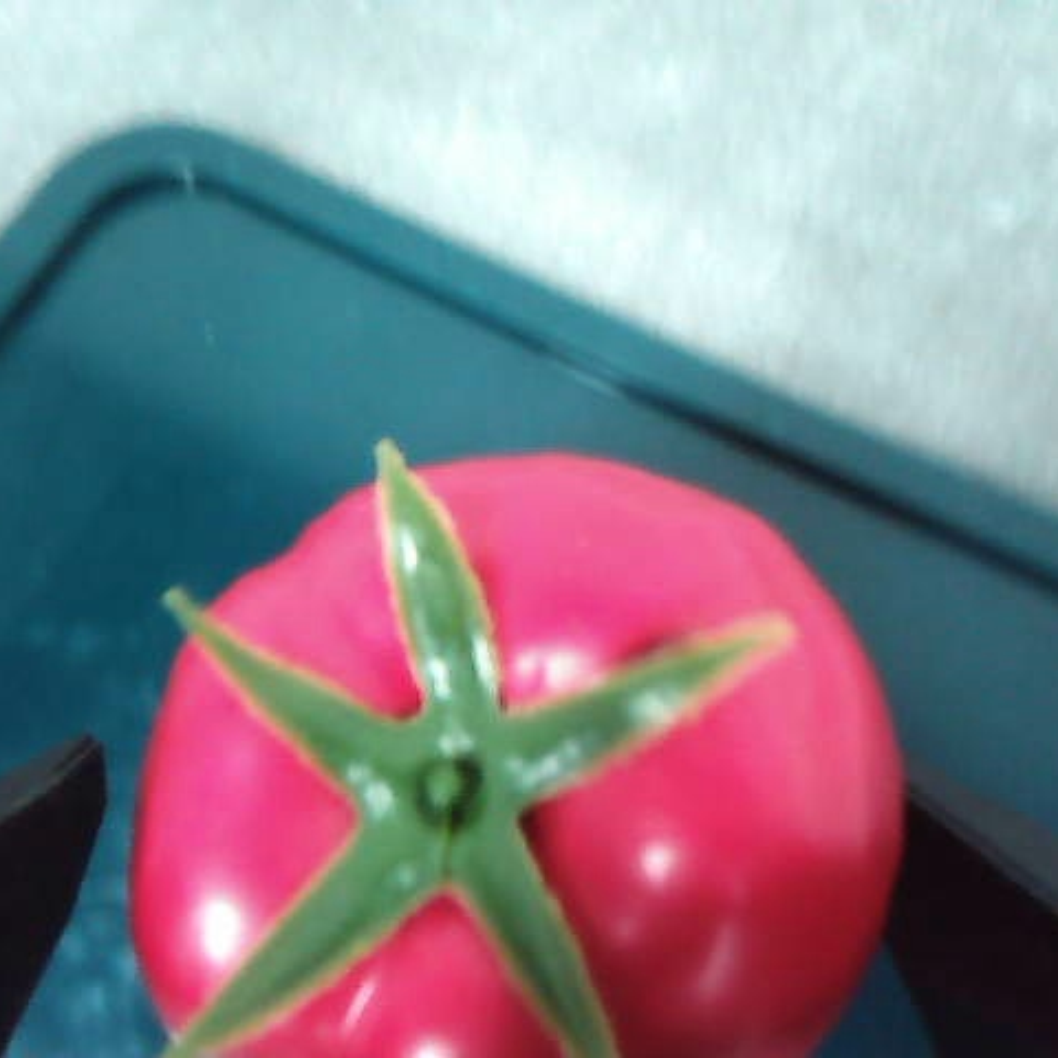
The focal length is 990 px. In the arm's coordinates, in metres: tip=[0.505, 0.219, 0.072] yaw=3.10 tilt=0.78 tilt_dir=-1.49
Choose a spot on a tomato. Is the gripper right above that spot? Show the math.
Tomato: at (629, 664)
Spot straight below the gripper: (477, 765)
Gap right in the image ≈ 0.017 m
Gap up in the image ≈ 0.001 m
Image right, in the arm's axes = (cos(yaw), sin(yaw)) = (cos(3.10), sin(3.10)) = (-0.999, 0.042)
Image up, in the arm's axes = (-sin(yaw), cos(yaw)) = (-0.042, -0.999)
Move = gap right · image right + gap up · image up = 0.017 · (-0.999, 0.042) + 0.001 · (-0.042, -0.999) = (-0.017, 0.000) m
New position = tip + move = (0.505, 0.219) + (-0.017, 0.000) = (0.488, 0.219) m
Distance to move = √((-0.017)² + 0.000²) = 0.017 m
Lined up (within 0.02 m)? 0.017 < 0.02, so yes
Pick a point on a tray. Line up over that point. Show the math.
Tray: at (14, 441)
Spot straight below the gripper: (477, 765)
Gap right in the image ≈ -0.081 m
Gap up in the image ≈ 0.058 m
Image right, in the arm's axes = (cos(yaw), sin(yaw)) = (cos(3.10), sin(3.10)) = (-0.999, 0.042)
Image up, in the arm's axes = (-sin(yaw), cos(yaw)) = (-0.042, -0.999)
Move = gap right · image right + gap up · image up = -0.081 · (-0.999, 0.042) + 0.058 · (-0.042, -0.999) = (0.078, -0.061) m
New position = tip + move = (0.505, 0.219) + (0.078, -0.061) = (0.583, 0.158) m
Distance to move = √(0.078² + (-0.061)²) = 0.099 m
Lined up to begin with (within 0.02 m)? 0.099 ≥ 0.02, so no
